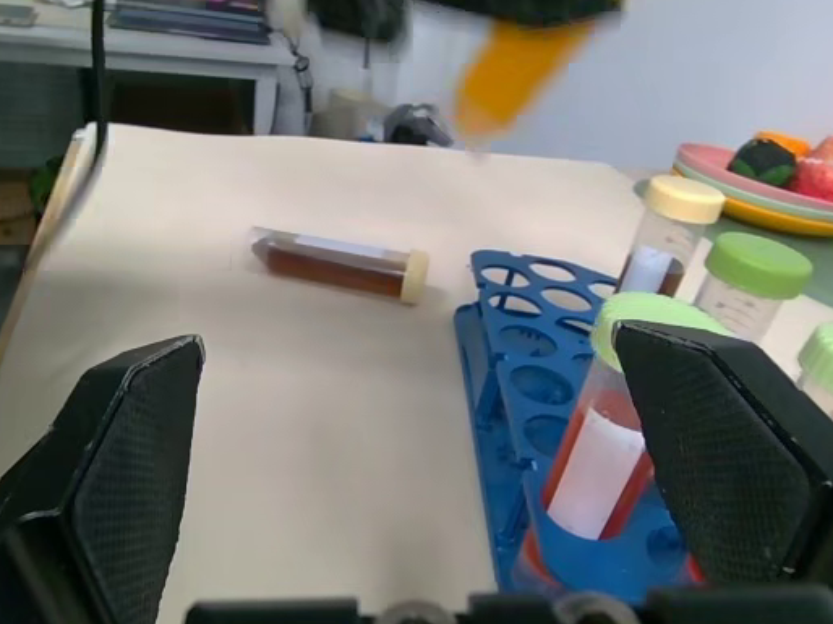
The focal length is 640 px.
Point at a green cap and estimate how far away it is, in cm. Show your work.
Location: (759, 266)
Opposite edges: (715, 244), (802, 287)
Size in pixels = √((802 - 715)² + (287 - 244)²) = 97 px
True size ≈ 3.3 cm
Distance from the camera = focal length · true size / size in pixels = 640 · 3.3 / 97 = 21.8 cm
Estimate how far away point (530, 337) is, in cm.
29.8
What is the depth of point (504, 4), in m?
0.18
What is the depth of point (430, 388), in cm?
32.3
